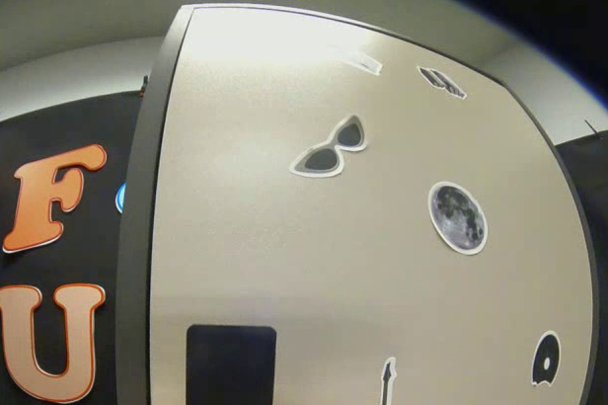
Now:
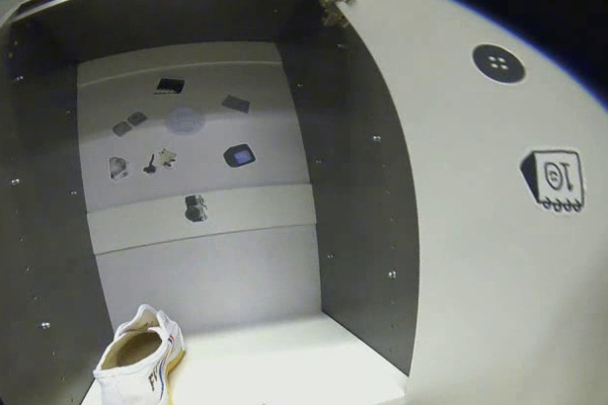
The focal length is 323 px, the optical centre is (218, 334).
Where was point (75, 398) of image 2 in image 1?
out of view
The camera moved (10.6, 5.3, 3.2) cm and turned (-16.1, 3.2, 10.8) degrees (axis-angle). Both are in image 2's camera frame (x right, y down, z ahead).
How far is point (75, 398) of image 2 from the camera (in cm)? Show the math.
Same point in image 1: out of view, so can't triangulate
Estimated depth ≈ 30.5 cm
